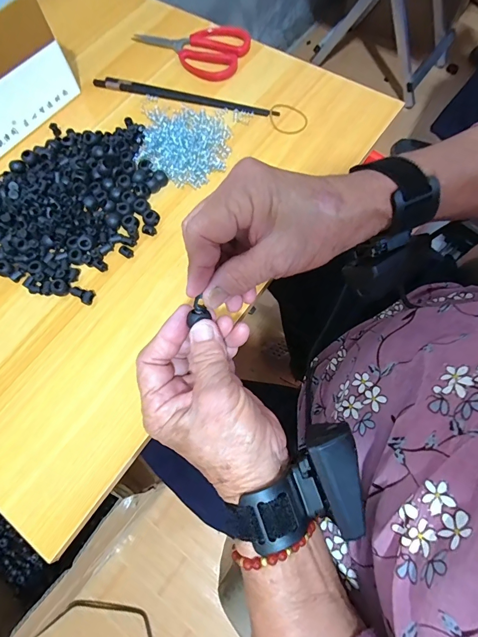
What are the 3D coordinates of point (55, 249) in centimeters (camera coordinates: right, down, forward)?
(-19.3, -7.3, 36.9)

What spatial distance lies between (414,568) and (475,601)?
4.0 centimetres

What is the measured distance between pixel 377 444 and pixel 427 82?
134.8 centimetres

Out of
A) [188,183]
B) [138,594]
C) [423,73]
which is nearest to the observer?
[188,183]

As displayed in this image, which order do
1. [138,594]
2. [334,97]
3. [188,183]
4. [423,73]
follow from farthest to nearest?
1. [423,73]
2. [138,594]
3. [334,97]
4. [188,183]

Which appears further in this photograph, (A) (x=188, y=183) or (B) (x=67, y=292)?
(A) (x=188, y=183)

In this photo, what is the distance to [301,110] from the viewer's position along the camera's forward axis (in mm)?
436

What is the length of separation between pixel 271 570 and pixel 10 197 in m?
0.423

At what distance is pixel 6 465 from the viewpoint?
29.7 centimetres

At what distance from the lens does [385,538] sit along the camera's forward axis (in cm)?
21.8

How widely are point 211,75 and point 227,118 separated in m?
0.086

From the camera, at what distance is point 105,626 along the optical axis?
2.197 ft

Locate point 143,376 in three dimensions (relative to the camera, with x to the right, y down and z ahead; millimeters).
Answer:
(-67, 41, 244)

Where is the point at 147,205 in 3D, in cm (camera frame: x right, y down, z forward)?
(-10.2, -12.7, 39.2)

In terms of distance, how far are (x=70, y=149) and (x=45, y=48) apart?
11.4 cm

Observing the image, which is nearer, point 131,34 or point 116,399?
point 116,399

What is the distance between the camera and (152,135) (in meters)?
0.414

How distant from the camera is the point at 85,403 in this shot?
0.320m

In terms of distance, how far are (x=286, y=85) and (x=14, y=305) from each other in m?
0.420

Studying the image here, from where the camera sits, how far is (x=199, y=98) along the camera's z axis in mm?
448

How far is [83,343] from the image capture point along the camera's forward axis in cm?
33.7

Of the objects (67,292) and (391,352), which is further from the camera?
(67,292)

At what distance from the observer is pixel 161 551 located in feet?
2.358
